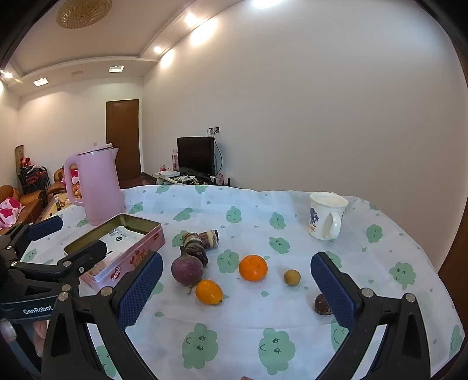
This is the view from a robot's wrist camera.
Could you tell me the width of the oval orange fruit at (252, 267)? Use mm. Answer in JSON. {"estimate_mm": 47}
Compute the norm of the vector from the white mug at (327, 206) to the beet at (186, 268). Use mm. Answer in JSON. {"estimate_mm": 307}
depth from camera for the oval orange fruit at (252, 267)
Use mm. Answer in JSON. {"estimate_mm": 270}
